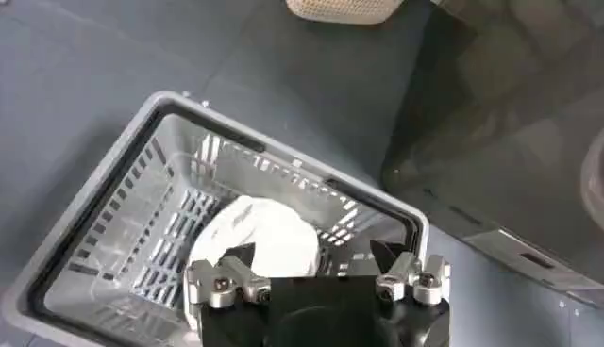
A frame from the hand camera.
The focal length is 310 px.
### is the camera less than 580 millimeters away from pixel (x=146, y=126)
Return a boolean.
true

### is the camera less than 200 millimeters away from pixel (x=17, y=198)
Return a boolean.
false

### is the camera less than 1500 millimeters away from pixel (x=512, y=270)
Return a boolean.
true

